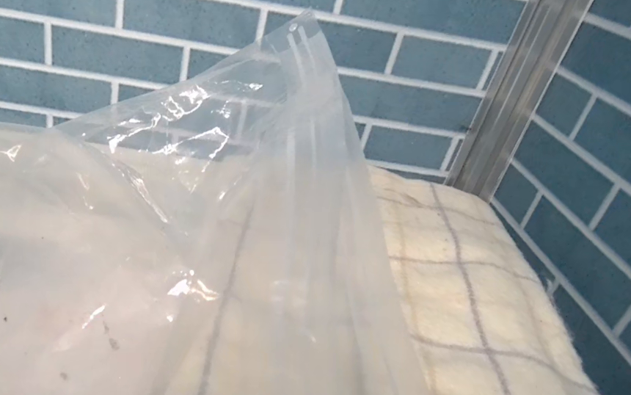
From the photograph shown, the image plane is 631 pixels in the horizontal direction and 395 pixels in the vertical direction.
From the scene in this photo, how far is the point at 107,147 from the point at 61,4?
4.77 inches

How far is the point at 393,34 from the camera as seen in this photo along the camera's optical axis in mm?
482

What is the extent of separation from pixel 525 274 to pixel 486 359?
8.9cm

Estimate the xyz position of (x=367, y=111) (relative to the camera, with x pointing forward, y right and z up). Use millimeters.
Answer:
(515, 45, 77)

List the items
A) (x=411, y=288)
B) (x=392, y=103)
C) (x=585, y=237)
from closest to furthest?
(x=411, y=288) → (x=585, y=237) → (x=392, y=103)

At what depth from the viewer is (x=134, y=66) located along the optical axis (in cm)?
43.8

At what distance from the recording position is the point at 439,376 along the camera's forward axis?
0.246m

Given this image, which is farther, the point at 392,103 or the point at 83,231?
the point at 392,103

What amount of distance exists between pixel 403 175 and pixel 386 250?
0.245 meters

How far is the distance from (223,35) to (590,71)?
0.982 ft

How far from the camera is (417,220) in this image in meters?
0.363

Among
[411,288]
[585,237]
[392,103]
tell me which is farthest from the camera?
[392,103]

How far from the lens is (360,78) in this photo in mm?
497

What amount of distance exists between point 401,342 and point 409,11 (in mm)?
310

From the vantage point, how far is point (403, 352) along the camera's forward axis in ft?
0.828

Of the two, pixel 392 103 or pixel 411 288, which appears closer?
pixel 411 288

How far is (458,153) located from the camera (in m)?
0.561

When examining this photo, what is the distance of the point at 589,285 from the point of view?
1.441 ft

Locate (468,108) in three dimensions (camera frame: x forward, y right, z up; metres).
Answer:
(0.538, 0.140, 0.079)

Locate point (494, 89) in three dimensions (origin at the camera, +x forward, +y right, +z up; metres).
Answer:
(0.525, 0.159, 0.093)

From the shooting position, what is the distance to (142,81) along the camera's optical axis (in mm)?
446

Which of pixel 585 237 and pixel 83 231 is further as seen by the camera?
pixel 585 237

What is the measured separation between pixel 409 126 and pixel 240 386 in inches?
14.65
